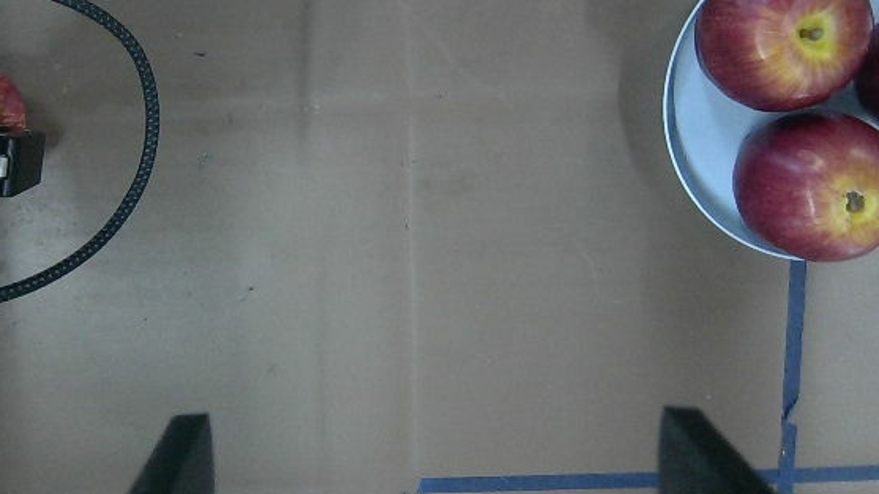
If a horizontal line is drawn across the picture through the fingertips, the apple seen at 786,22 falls above it.
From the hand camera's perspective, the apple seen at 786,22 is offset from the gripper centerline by 10.3 centimetres up.
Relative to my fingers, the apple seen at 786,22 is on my right.
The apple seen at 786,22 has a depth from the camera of 34.8 centimetres.
